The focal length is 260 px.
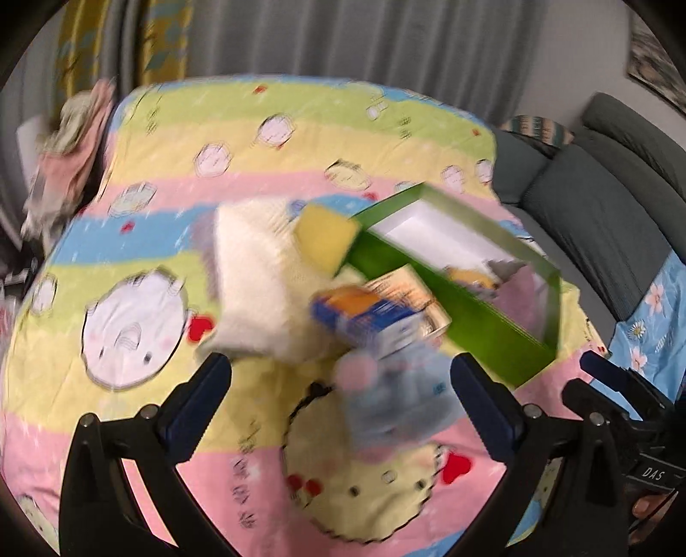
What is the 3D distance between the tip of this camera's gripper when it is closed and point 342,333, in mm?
51

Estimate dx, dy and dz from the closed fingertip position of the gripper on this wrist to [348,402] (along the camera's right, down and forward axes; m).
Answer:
(0.003, 0.045, 0.030)

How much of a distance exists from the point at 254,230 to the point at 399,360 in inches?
5.96

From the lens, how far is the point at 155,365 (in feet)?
0.64

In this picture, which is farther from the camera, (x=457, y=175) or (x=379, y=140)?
(x=457, y=175)

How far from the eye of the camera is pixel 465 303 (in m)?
0.24

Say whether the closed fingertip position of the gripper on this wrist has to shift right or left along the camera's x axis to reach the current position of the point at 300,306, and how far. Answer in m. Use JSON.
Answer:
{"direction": "left", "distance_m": 0.033}

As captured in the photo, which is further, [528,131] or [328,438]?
[528,131]

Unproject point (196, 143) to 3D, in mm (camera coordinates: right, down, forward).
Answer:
(-293, -273, 410)

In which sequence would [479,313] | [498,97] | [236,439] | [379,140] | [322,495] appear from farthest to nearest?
[498,97]
[379,140]
[479,313]
[236,439]
[322,495]

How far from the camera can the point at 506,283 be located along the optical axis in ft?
0.95

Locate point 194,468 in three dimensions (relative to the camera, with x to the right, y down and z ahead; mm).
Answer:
(-117, 147, 142)

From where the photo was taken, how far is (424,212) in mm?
426

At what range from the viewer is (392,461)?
0.571 ft

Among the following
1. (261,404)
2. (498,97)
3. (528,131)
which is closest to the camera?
(261,404)

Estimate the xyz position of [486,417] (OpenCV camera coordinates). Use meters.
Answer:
(0.048, 0.046, 0.071)

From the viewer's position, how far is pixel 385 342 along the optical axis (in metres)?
0.17

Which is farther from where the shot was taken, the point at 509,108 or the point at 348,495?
the point at 509,108

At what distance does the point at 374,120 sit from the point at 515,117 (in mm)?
789

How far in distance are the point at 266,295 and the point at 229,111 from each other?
448 mm

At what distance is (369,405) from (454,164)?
0.64 meters

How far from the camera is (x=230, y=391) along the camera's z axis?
0.20m

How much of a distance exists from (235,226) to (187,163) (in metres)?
0.36

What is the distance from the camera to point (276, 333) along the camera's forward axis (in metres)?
0.18

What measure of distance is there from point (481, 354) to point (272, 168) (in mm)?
478

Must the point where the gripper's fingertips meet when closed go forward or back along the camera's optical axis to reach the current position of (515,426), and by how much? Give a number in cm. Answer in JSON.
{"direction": "back", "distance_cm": 7.4}

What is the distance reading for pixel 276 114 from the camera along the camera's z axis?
1.456 ft
